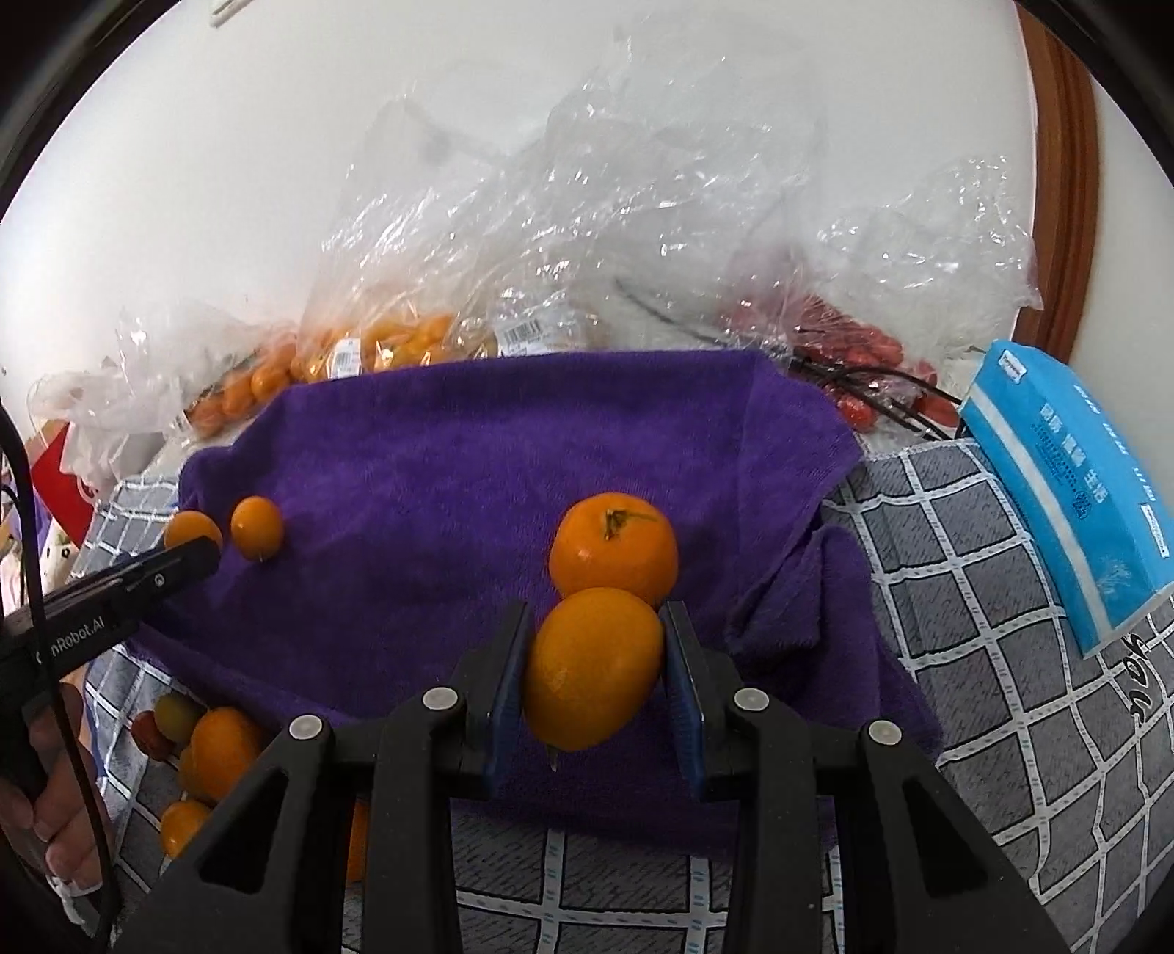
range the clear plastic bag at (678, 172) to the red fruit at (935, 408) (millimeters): 203
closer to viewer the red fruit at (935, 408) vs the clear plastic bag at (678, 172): clear plastic bag
